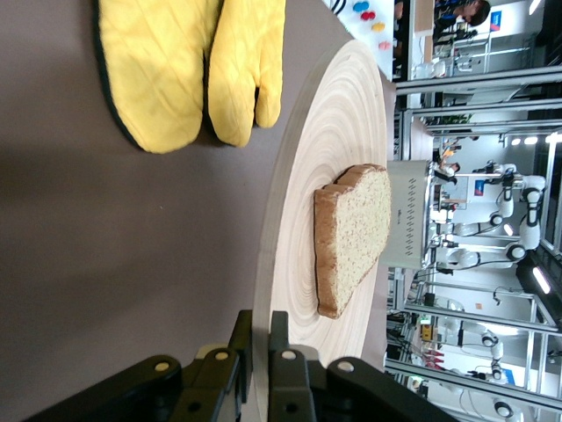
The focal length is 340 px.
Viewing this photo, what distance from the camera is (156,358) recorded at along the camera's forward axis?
113 mm

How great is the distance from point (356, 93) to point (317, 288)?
15.0 cm

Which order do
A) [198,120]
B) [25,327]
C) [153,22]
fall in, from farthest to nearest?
[198,120]
[153,22]
[25,327]

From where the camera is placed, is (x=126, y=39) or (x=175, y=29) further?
(x=175, y=29)

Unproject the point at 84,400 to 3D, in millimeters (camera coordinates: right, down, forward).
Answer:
(-55, 52, 94)

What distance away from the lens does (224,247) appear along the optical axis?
36.6 cm

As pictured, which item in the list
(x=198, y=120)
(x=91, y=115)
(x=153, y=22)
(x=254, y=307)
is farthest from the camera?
(x=198, y=120)

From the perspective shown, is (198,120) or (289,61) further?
(289,61)

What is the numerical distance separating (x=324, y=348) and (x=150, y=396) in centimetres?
19.3

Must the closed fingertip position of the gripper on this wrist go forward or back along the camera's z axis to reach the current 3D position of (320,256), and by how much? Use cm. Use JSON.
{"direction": "forward", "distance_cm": 8.0}

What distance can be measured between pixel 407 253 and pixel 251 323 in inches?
26.21

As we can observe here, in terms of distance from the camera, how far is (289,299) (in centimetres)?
20.7

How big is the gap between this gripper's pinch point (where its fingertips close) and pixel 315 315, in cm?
9.9

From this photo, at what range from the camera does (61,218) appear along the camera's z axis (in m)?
0.209

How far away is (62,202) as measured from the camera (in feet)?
0.688

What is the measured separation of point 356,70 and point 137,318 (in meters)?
0.251

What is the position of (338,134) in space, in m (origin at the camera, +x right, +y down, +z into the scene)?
(0.040, -0.059, 0.249)

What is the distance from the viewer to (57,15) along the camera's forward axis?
0.660 feet

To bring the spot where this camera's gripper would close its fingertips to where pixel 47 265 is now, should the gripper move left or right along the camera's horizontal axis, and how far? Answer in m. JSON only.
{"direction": "left", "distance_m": 0.132}

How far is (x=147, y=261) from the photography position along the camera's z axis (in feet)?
0.894

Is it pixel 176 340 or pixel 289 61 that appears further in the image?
pixel 289 61

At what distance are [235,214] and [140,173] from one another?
138mm

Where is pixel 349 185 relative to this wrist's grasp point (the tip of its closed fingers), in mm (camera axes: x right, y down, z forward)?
(60, -85, 94)

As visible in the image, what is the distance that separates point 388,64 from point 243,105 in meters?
1.076

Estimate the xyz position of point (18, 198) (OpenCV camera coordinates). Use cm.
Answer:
(-14.8, -0.9, 18.8)

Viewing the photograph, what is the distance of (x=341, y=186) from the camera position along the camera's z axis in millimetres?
248

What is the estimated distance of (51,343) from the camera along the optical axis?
0.208 meters
